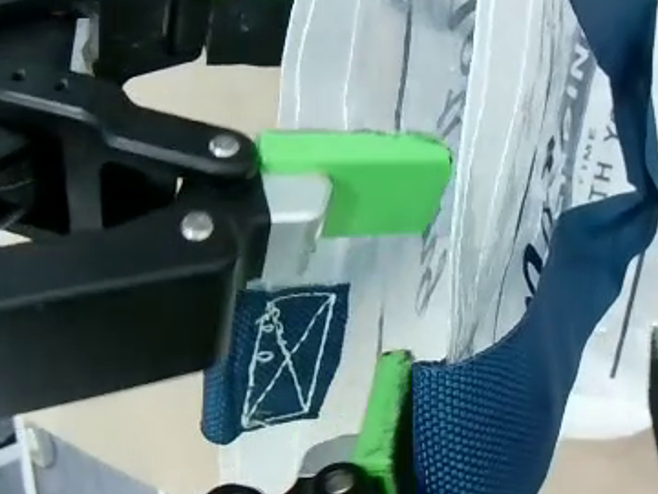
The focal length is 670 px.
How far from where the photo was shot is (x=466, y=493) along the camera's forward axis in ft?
0.38

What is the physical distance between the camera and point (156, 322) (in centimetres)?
10.8

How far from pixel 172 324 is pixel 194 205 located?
2.1 centimetres

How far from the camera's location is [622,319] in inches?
13.01

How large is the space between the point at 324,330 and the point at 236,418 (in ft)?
0.10

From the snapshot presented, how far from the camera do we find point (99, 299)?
0.329ft

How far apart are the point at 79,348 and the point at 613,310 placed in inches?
11.72

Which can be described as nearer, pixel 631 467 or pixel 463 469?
pixel 463 469

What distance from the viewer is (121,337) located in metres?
0.11

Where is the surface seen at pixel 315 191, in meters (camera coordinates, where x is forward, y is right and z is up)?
(0.122, -0.003, 0.010)

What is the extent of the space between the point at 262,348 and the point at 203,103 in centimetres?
36.3

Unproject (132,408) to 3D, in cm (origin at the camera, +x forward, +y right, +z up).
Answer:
(53.4, -16.6, -13.4)

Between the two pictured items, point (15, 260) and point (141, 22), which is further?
point (141, 22)

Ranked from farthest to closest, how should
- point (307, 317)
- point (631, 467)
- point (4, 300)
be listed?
point (631, 467) > point (307, 317) > point (4, 300)

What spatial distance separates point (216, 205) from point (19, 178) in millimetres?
41

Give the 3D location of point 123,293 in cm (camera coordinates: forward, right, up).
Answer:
(10.2, -3.2, -0.7)

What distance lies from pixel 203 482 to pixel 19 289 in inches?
17.43

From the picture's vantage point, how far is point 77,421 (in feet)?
1.89

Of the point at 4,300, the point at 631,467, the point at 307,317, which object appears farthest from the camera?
the point at 631,467

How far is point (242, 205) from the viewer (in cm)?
11.5

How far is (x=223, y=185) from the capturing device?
11.7cm

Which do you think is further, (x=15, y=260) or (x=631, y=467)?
(x=631, y=467)

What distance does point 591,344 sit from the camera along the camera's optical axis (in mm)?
339
